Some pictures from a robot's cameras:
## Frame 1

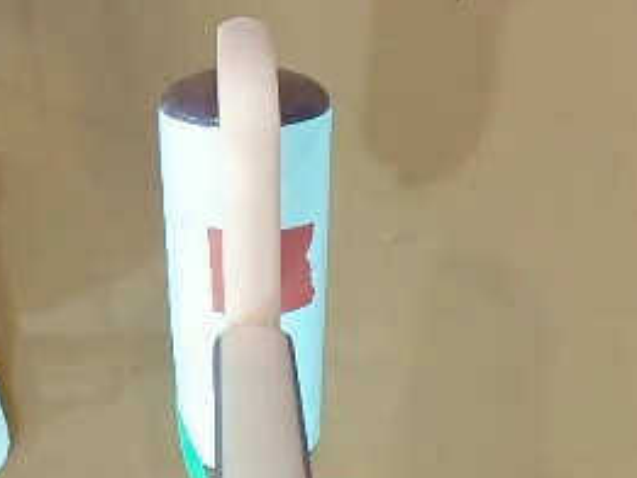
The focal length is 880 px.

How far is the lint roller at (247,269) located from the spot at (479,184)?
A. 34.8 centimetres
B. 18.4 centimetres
B

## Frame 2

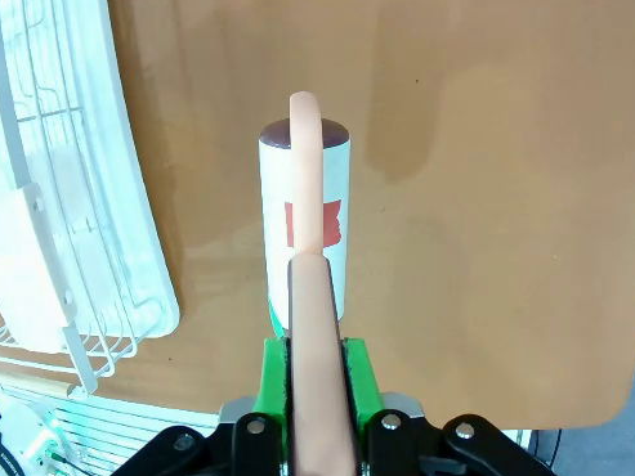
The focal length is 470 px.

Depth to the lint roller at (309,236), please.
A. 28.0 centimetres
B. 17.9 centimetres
B

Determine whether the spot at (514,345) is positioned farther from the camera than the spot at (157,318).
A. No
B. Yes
A

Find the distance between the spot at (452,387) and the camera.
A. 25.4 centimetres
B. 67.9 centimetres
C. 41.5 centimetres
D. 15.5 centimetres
C

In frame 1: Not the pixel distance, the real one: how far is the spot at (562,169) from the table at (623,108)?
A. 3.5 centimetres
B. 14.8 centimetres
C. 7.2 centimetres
A

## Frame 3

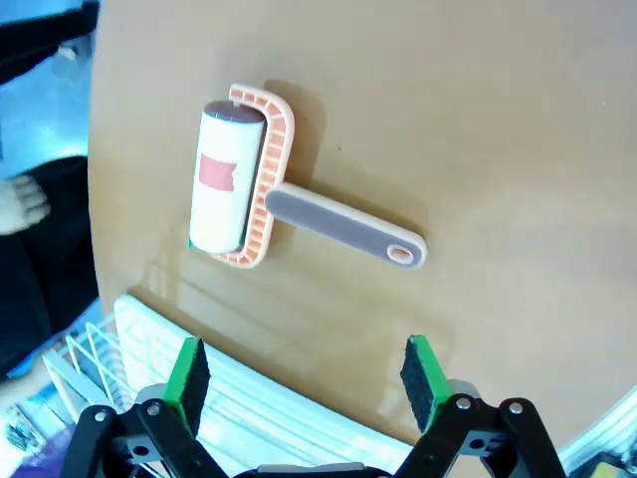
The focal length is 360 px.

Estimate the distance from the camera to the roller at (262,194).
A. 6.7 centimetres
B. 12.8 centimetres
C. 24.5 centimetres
C

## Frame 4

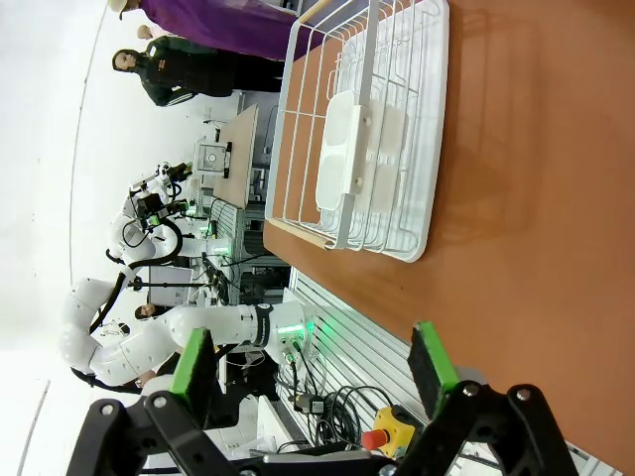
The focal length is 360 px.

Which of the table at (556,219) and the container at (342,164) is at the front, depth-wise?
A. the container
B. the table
B

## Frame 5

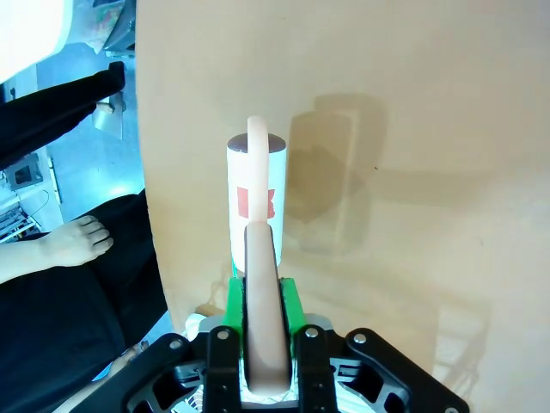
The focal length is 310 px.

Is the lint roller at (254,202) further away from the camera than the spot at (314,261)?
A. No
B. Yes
A

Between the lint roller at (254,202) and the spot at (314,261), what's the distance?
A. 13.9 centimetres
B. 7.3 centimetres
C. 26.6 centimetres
A

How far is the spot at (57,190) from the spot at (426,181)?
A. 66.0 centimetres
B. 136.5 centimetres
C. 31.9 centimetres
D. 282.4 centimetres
D

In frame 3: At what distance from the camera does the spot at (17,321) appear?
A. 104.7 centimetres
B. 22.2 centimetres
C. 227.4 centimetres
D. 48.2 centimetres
D

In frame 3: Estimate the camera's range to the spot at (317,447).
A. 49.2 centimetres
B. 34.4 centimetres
B

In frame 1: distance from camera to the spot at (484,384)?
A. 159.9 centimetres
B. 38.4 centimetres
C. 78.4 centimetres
B

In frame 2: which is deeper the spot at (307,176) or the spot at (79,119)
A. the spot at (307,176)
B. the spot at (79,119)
B

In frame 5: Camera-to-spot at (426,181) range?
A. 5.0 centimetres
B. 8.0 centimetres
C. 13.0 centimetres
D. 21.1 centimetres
D

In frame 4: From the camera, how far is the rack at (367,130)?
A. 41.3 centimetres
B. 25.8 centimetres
A

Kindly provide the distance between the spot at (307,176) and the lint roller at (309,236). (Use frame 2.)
2.3 centimetres.

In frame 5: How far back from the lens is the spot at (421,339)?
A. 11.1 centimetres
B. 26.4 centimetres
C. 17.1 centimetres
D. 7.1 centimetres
B

